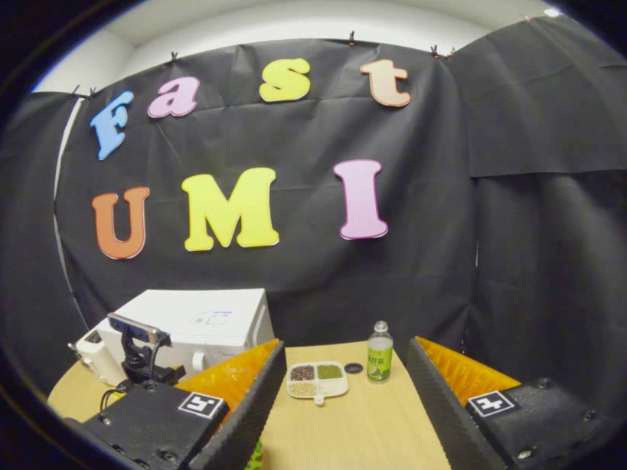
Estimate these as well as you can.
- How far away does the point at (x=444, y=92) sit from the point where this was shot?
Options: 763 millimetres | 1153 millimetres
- 763 millimetres
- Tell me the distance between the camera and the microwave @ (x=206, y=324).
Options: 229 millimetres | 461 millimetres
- 461 millimetres
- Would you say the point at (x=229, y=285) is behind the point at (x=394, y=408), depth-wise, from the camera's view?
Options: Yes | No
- Yes
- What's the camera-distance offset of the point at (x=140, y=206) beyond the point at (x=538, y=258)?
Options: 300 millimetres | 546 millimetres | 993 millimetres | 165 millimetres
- 300 millimetres
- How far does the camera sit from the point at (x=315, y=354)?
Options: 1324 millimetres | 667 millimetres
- 667 millimetres
